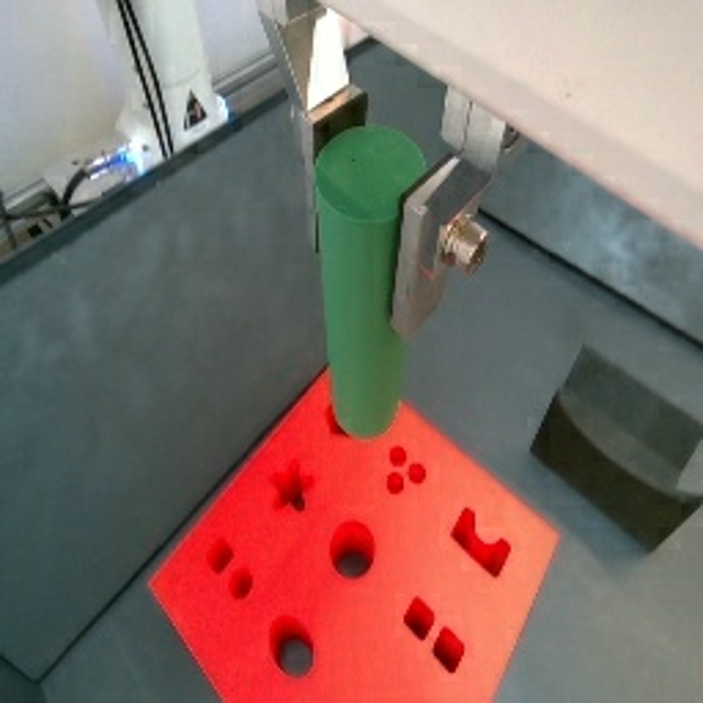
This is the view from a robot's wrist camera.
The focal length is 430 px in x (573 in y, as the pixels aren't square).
When you look at this photo, can you tell me which of the two, the fixture @ <630, 440> or the surface at <223, 619>, is positioned farther away from the camera that took it? If something is missing from the image, reply unknown.

the fixture @ <630, 440>

Depth-wise, the surface at <635, 352> or the surface at <435, 479>: which comes first?

the surface at <435, 479>

Next: the surface at <289, 591> or the surface at <275, 311>, which is closer to the camera?

the surface at <289, 591>

Let me know the depth of the board @ <248, 591>. If something is missing from the image, reply unknown.

344 mm

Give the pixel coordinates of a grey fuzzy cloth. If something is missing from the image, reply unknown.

unknown

